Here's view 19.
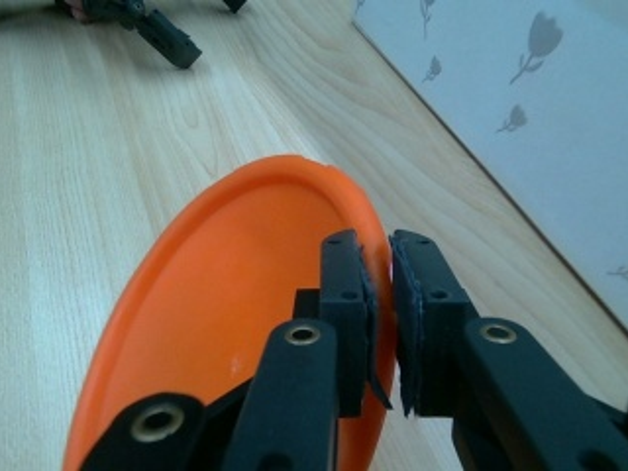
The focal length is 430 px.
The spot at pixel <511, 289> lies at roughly 8.3 in from the camera.
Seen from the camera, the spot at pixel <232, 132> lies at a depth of 11.1 in.
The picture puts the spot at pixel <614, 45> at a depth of 6.2 in.
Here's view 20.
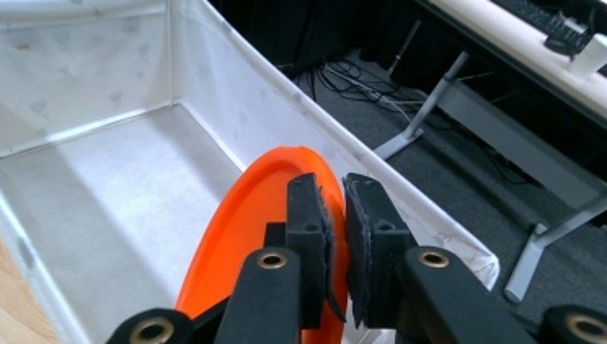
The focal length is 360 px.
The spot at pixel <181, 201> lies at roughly 18.2 in from the camera.
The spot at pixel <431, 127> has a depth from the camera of 76.7 in.
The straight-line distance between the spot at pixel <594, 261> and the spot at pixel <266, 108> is 75.9 in.
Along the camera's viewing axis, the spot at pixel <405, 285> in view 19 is 3.5 in out.
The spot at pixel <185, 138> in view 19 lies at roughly 10.9 in from the camera.
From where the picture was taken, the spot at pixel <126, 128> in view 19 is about 11.2 in away.
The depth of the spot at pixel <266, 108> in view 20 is 17.3 in.
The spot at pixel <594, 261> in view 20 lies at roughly 64.9 in from the camera.
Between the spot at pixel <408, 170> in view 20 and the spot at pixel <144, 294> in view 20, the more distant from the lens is the spot at pixel <408, 170> in view 20.
